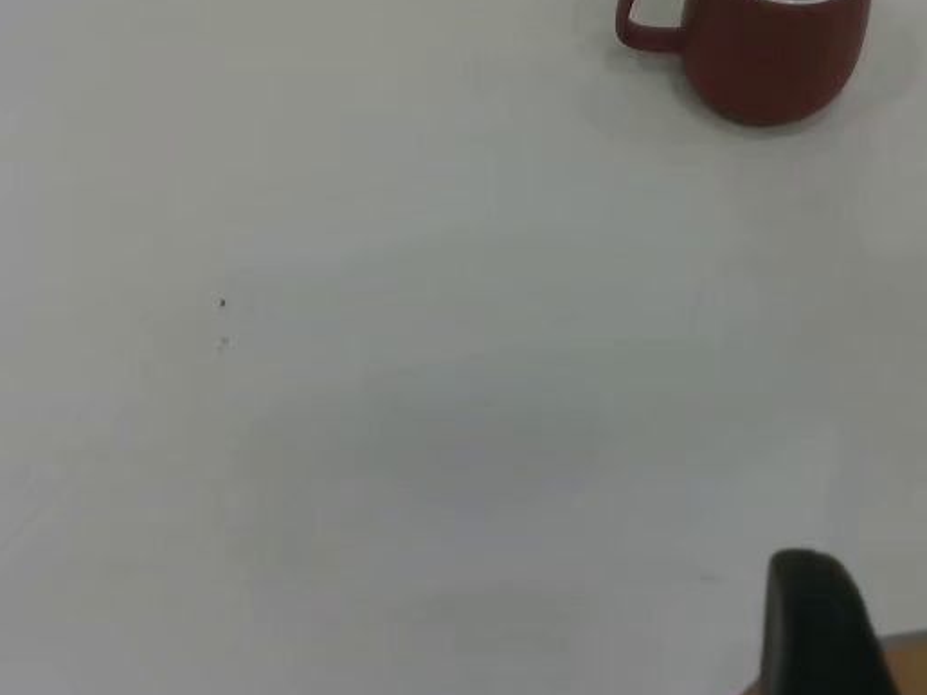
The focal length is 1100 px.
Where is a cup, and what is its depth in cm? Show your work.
Position in the image: (769, 58)
Opposite edges: (616, 28), (864, 28)
Size in pixels = 864 - 616 = 248 px
Real size ≈ 12.9 cm
Depth = focal length · real size / size in pixels = 1100 · 12.9 / 248 = 57.2 cm
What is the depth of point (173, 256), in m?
0.551
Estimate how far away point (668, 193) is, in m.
0.566
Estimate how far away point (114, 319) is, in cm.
53.6
